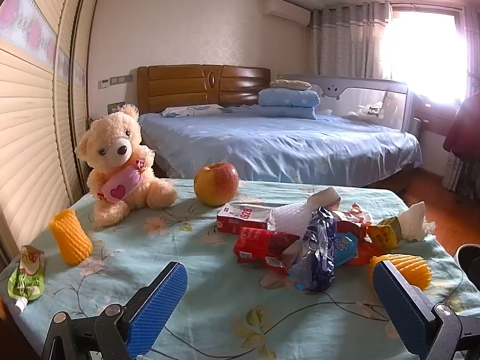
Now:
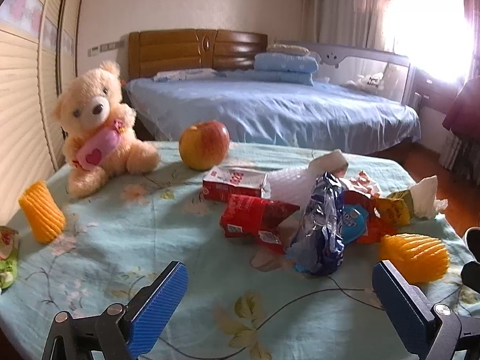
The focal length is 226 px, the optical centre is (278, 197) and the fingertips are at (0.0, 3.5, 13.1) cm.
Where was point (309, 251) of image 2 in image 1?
[306, 271]
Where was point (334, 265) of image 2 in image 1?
[326, 281]
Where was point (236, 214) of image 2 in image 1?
[247, 243]
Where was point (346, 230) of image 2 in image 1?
[339, 254]
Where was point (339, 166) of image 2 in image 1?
[332, 201]
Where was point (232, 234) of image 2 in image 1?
[244, 260]
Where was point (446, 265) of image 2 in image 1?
[428, 279]
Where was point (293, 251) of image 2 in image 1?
[293, 271]
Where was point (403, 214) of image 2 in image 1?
[390, 239]
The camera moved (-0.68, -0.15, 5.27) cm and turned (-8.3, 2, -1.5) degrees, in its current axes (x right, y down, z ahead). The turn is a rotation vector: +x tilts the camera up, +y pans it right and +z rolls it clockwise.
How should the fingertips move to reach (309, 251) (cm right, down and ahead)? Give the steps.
In image 1: (306, 271)
Lens distortion: too large to triangulate
Depth by eye: about 18.9 cm
Right of the camera = (x - centre x) * depth / focal length = (309 - 278) * 18.9 / 226 = 2.6 cm
Down from the camera = (y - centre y) * depth / focal length = (251 - 197) * 18.9 / 226 = 4.5 cm
From the fingertips = (right, down, depth) - fingertips = (2.6, 4.5, 18.9) - (0.0, 3.5, 13.1) = (2.6, 1.0, 5.8) cm
Is that point where the fingertips would close? no
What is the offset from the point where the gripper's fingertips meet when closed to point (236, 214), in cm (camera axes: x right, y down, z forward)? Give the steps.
In image 1: (247, 243)
Lens distortion: small
With the camera's turn undone = (247, 243) rotated by (8.3, -2, 1.5) degrees = (239, 209)
Shift in y = 209 - 214 = -5 px, too small to triangulate
Depth by eye: about 23.1 cm
Right of the camera = (x - centre x) * depth / focal length = (236 - 278) * 23.1 / 226 = -4.3 cm
Down from the camera = (y - centre y) * depth / focal length = (214 - 197) * 23.1 / 226 = 1.7 cm
From the fingertips = (right, down, depth) - fingertips = (-4.3, 1.7, 23.1) - (0.0, 3.5, 13.1) = (-4.3, -1.8, 10.0) cm
Is that point where the fingertips would close? no
